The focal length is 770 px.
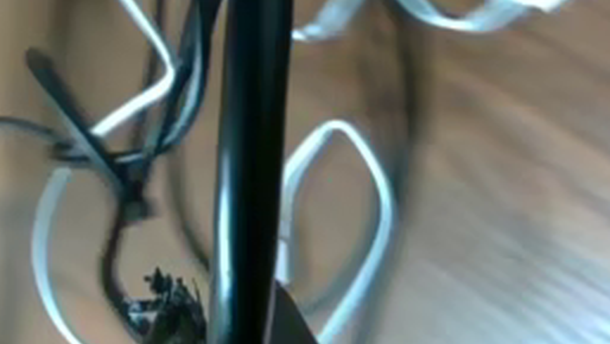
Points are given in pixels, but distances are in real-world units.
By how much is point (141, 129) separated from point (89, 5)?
0.10 m

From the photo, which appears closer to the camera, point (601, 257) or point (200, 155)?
point (601, 257)

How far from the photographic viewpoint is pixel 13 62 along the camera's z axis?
0.55 m

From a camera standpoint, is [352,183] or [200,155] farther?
[200,155]

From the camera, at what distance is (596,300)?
0.756 ft

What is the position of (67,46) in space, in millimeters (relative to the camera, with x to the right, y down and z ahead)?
(-155, -82, 485)

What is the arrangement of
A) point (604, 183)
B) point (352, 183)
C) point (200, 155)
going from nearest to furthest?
point (604, 183) → point (352, 183) → point (200, 155)

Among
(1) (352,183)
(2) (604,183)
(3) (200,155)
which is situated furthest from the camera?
(3) (200,155)

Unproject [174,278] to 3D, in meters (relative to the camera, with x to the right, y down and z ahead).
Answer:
(-0.065, 0.052, 0.384)

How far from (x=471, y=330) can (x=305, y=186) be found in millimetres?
89

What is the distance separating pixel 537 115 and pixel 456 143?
0.03 m

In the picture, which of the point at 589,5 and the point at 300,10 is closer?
the point at 589,5

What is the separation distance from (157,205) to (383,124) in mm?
159

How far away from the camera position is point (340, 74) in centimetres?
30.2

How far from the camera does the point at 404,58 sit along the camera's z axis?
27.7 centimetres

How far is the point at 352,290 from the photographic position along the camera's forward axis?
29.9 cm

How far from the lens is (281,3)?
0.08 m

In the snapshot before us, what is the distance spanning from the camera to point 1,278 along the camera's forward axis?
56.5cm

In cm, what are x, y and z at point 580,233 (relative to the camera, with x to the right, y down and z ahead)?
(7.7, 1.7, 23.3)

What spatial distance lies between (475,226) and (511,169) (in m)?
0.02

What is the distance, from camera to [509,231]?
250 mm

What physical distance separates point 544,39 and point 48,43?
365 mm

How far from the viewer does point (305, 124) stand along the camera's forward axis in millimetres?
317
